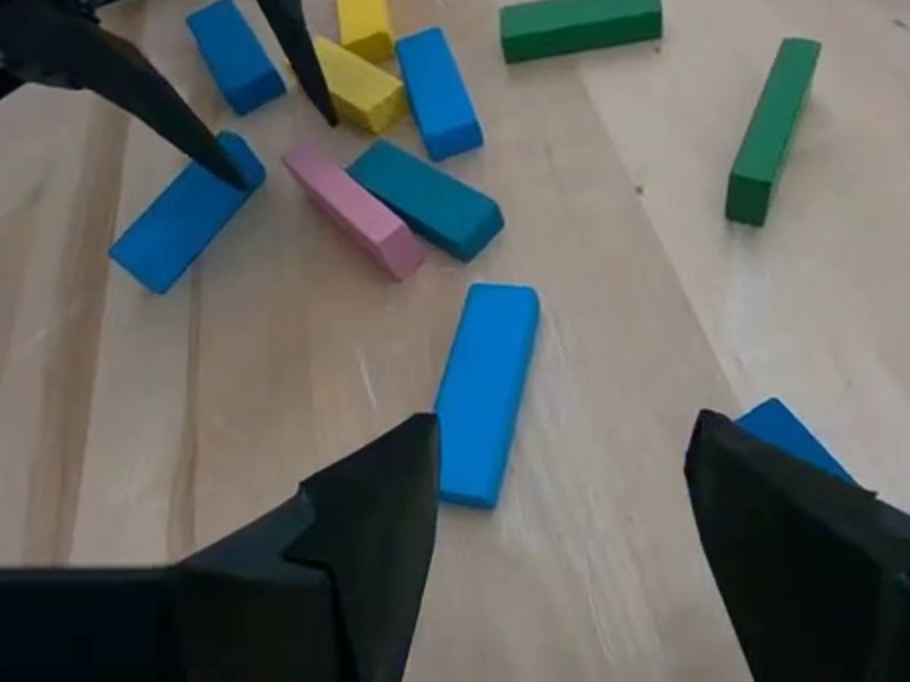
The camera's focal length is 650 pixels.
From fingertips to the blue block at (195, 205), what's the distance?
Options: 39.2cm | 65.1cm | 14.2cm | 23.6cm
23.6cm
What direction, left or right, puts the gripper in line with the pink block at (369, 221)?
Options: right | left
left
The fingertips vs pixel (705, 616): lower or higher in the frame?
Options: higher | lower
higher
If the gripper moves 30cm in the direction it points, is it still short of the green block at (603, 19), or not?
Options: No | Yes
No
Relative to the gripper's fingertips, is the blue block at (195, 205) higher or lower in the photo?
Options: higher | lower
higher
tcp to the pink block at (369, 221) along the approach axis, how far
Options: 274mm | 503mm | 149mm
149mm
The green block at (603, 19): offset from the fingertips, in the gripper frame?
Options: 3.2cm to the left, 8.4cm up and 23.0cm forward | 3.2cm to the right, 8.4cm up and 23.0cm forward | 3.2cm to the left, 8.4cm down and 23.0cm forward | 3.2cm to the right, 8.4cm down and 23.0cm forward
3.2cm to the right, 8.4cm up and 23.0cm forward
